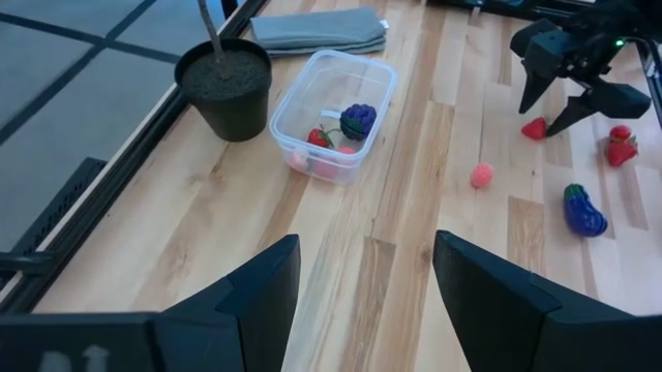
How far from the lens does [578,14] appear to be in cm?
40.7

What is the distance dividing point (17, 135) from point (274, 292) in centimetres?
210.2

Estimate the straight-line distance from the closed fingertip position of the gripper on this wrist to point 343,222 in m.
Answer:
0.31

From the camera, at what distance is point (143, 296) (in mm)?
364

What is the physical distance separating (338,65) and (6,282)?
471 mm

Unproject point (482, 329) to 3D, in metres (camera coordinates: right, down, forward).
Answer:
(0.034, 0.032, 0.076)

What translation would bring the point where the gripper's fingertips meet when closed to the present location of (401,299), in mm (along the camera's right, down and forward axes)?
(65, 103, 263)

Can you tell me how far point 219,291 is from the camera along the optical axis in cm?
6.7

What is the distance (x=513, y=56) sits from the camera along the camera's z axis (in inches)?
23.96

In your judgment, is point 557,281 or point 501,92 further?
point 501,92

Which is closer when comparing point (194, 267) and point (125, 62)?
point (194, 267)

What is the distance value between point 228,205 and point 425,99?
1.138 ft

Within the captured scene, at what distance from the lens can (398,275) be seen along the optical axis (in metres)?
0.39

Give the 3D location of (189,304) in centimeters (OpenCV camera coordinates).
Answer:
(-2.7, 2.1, 6.2)

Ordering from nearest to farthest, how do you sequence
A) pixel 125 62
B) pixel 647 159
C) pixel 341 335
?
1. pixel 341 335
2. pixel 647 159
3. pixel 125 62

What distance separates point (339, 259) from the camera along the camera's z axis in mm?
394

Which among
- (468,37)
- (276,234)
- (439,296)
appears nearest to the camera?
(439,296)

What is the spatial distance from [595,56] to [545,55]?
58 millimetres

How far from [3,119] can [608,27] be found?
2.27m

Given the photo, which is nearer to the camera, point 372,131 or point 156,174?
point 372,131

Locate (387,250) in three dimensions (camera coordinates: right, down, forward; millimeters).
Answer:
(64, 74, 402)

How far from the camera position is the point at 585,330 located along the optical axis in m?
0.05

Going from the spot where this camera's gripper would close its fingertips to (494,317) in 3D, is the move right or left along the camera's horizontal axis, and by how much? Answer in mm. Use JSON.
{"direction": "right", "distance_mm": 24}

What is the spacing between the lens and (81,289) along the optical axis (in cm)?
36.5

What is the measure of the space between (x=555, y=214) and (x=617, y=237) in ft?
0.25

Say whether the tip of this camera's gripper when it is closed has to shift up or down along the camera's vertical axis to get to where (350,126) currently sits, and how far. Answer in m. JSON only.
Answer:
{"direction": "up", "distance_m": 0.104}

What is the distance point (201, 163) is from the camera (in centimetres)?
46.0
